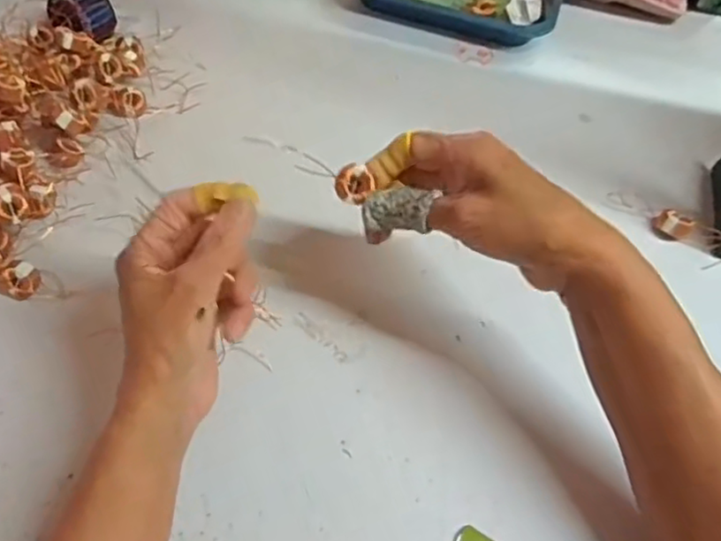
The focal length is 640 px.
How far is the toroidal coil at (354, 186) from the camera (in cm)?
37.3
